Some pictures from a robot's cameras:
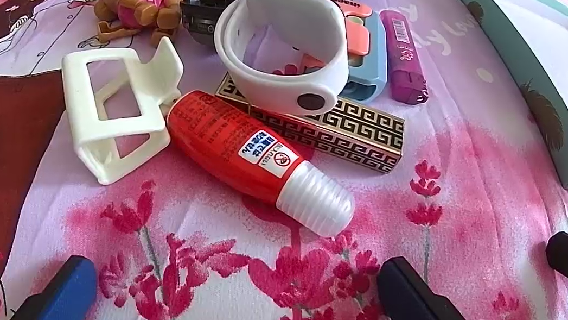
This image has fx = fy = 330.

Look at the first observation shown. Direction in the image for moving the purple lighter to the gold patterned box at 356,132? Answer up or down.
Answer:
down
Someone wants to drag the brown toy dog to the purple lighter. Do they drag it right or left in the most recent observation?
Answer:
right
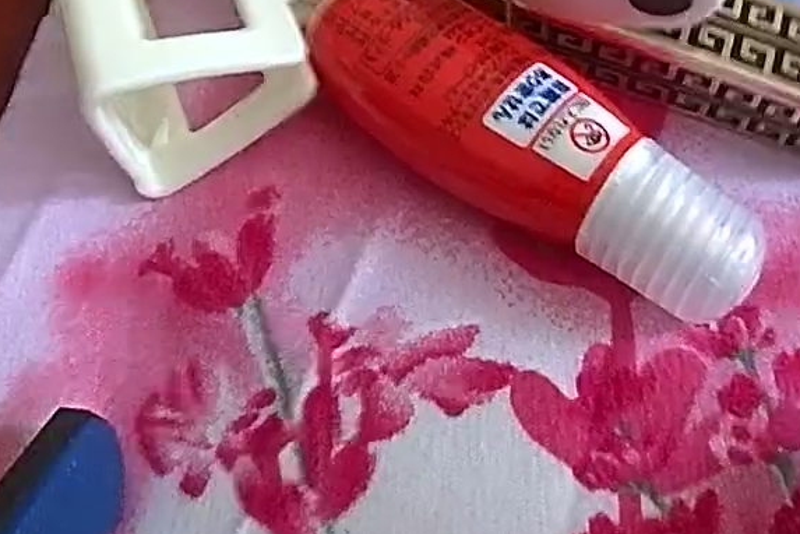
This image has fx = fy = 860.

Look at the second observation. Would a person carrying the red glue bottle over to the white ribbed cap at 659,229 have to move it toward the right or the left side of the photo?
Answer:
right
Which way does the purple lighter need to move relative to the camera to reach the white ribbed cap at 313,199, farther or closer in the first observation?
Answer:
closer
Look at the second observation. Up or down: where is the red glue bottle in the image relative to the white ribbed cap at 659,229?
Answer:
up
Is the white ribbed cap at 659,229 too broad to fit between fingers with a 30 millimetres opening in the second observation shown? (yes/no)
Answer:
no
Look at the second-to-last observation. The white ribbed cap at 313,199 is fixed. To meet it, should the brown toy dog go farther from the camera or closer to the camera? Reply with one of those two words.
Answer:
closer
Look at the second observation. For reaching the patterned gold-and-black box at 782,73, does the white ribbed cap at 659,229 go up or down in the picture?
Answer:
up
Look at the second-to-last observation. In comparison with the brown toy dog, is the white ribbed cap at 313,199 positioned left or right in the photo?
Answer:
right
